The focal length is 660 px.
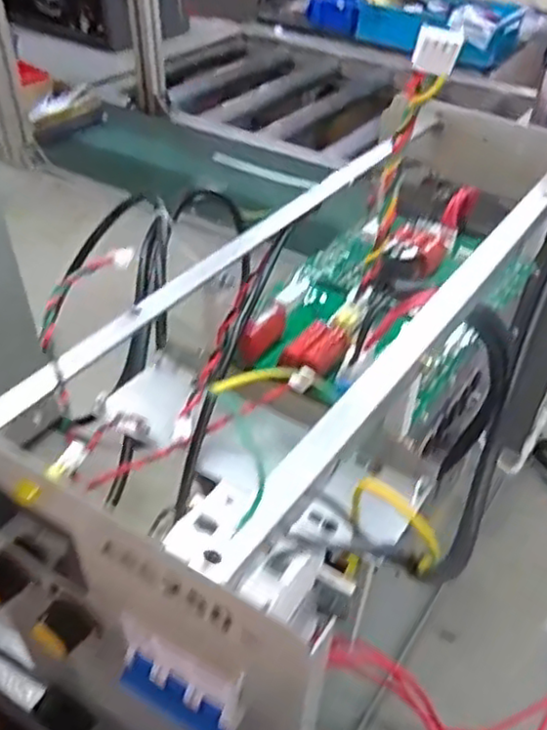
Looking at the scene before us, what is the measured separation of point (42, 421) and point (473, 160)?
18.43 inches

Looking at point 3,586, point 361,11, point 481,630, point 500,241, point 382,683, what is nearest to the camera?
point 3,586

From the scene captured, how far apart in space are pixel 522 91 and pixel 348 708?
5.541ft

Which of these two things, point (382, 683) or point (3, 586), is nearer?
point (3, 586)

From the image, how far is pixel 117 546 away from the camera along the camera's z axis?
0.771ft

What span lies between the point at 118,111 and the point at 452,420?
1.189m

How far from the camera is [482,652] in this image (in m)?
0.502

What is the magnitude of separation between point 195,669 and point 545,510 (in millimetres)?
493

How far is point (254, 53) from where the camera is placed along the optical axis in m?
2.028

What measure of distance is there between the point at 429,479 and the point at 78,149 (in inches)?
48.97

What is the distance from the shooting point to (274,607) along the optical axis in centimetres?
23.2

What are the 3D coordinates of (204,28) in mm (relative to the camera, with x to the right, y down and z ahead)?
(-191, -938, 2066)

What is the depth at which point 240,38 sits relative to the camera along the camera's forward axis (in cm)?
203.0

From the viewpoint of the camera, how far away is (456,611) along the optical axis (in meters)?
0.525

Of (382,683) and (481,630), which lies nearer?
(382,683)

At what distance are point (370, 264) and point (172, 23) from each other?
1717mm

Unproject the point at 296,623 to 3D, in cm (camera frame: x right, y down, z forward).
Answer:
(1.0, 11.1, 26.9)

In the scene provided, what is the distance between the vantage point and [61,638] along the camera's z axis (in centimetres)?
28.7

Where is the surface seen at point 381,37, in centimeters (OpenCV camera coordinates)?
(29.4, -85.7, 191.3)

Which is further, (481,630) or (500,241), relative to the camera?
(481,630)

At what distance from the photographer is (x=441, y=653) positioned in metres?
0.511

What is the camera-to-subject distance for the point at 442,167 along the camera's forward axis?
1.827 feet

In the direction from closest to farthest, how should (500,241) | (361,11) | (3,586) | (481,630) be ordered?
(3,586), (500,241), (481,630), (361,11)
